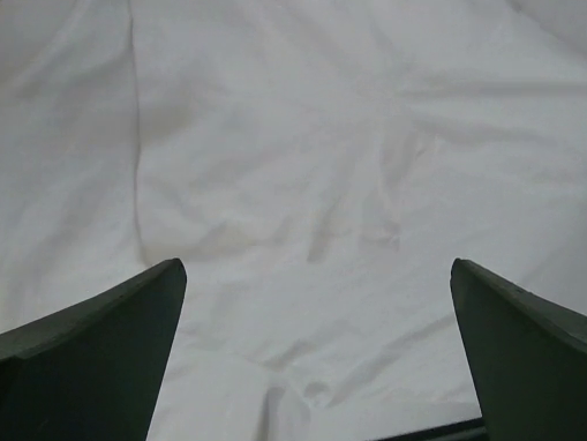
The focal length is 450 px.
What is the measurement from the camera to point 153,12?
8.58 inches

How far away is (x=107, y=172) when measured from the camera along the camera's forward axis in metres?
0.236

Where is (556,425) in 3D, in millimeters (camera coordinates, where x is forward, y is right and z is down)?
(81, 49, 38)

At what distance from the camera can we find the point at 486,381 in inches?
4.58

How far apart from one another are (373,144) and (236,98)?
0.316 ft

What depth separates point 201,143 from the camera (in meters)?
0.250

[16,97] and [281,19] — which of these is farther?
[281,19]

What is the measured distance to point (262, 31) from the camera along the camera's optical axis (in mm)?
242

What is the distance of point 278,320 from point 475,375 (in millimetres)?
205

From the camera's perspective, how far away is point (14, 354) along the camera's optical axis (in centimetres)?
7.5

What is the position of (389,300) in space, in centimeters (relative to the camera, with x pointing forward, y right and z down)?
(36.0, 7.7, 6.4)

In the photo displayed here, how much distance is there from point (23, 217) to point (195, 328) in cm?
11.8

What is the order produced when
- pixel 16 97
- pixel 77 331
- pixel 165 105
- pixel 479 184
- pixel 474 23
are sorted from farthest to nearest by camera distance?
pixel 479 184, pixel 474 23, pixel 165 105, pixel 16 97, pixel 77 331

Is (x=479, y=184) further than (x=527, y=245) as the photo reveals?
No

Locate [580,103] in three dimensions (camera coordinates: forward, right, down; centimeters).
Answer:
(37.5, 25.0, -10.2)

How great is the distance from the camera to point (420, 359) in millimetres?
408

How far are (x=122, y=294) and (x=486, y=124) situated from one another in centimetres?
30.3

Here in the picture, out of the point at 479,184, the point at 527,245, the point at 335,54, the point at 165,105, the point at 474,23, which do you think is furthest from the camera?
the point at 527,245

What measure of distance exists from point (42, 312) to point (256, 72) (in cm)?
17.3

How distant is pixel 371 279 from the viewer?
34.2 cm

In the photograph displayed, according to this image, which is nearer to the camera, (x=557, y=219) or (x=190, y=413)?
(x=190, y=413)

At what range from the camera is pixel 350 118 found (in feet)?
0.926

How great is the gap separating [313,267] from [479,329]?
0.639 feet
